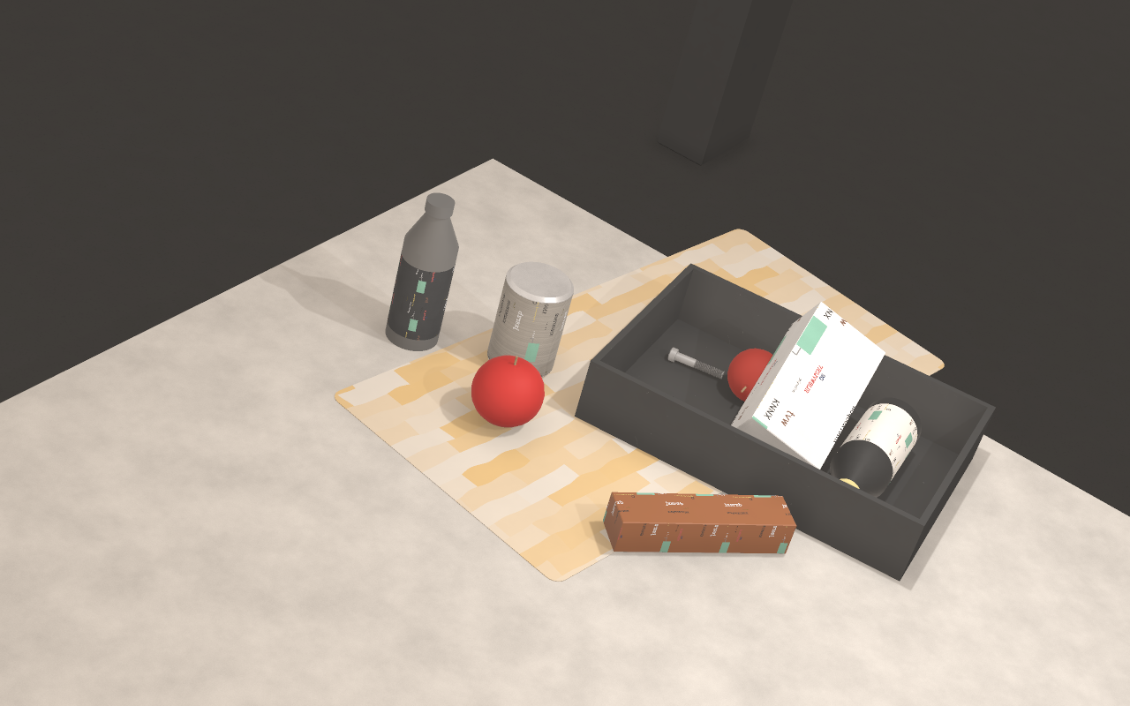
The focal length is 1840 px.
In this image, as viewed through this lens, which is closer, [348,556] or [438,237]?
[348,556]

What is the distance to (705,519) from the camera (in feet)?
5.913

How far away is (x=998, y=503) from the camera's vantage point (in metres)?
2.002

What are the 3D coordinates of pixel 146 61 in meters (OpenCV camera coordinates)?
(-0.881, -0.613, 3.862)

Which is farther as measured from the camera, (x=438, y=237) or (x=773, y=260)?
(x=773, y=260)

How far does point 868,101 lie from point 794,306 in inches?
93.62

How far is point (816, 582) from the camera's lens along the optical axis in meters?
1.826

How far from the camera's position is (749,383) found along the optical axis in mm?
2008

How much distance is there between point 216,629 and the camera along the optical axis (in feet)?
5.226

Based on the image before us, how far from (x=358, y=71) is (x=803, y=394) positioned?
234.2cm

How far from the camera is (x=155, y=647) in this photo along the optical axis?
1.561 metres

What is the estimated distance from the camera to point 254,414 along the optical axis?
1.841m

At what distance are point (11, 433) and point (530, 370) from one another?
514 mm

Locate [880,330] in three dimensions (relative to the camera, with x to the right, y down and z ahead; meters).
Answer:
(0.384, -0.027, 2.236)

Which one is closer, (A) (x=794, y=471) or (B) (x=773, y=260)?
(A) (x=794, y=471)

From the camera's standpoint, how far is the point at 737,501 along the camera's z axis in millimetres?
1836

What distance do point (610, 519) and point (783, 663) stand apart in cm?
22.1

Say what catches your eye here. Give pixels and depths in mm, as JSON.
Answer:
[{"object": "box", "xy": [810, 386], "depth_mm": 1912}, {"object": "bottle", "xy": [424, 277], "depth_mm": 1932}]
